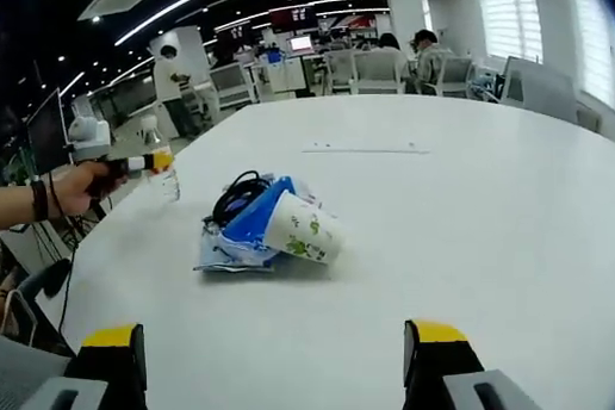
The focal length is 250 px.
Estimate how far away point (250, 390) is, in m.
0.189
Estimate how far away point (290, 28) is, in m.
2.522
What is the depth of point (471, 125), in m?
0.522
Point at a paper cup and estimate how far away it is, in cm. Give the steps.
Pixel: (303, 230)
Endpoints: (271, 216), (340, 250)
Size in pixels = √((340 − 271)² + (250 − 216)²) = 77 px
True size ≈ 8.2 cm
Distance = focal length × true size ÷ size in pixels = 250 × 8.2 ÷ 77 = 26.6 cm
